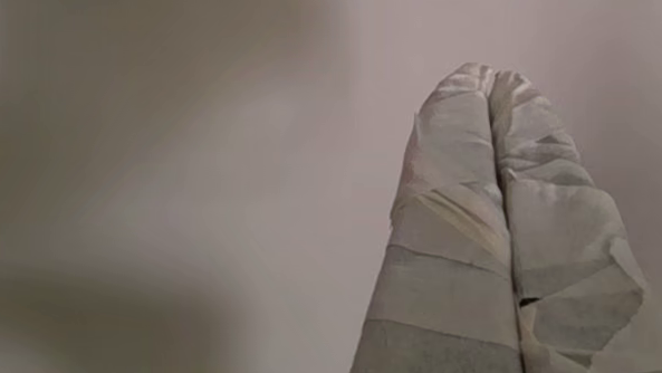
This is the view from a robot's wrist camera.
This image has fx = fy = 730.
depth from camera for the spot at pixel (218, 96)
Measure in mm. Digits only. 334
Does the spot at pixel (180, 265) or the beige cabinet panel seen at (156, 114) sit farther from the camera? spot at pixel (180, 265)
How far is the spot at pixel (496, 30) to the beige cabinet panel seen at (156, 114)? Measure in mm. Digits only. 158
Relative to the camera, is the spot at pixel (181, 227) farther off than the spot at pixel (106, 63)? yes
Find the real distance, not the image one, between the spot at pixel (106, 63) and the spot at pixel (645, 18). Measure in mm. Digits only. 245
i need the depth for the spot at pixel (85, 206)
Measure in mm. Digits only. 366
